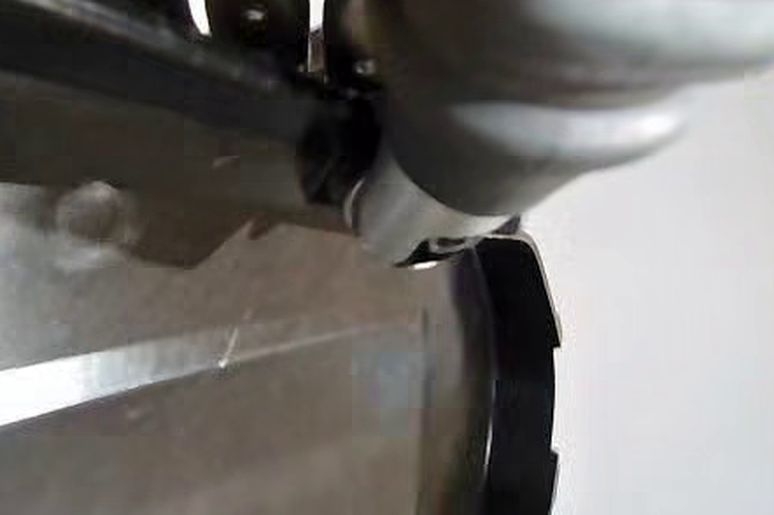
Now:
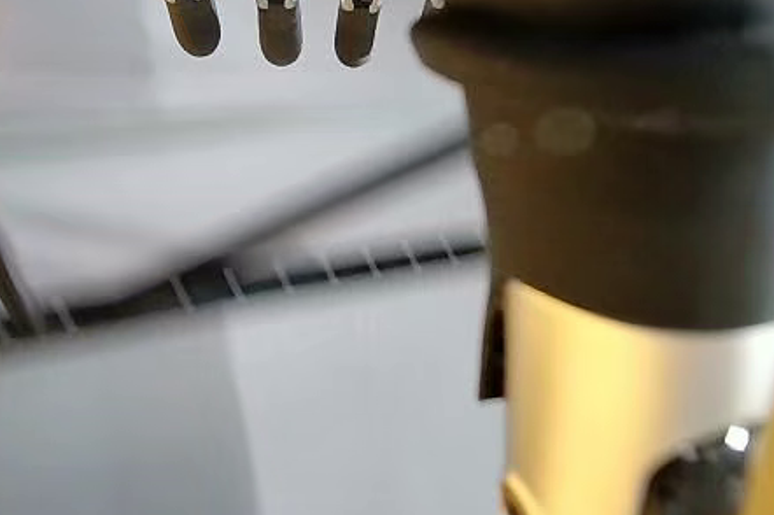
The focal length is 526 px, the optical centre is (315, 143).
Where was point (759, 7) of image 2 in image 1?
moved
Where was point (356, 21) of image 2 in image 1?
moved
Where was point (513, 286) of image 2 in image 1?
on the gripper
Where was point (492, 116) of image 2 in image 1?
on the gripper
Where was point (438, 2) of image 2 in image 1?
on the gripper
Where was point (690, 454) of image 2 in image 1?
moved
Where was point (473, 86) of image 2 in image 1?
on the gripper
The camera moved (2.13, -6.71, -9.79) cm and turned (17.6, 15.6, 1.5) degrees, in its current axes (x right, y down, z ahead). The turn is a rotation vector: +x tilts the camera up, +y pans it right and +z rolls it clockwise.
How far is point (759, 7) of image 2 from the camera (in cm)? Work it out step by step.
Match in image 1: it moved, so can't triangulate
Estimated depth ≈ 5.0 cm
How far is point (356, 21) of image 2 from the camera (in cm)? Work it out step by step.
Match in image 1: it moved, so can't triangulate
Estimated depth ≈ 16.6 cm
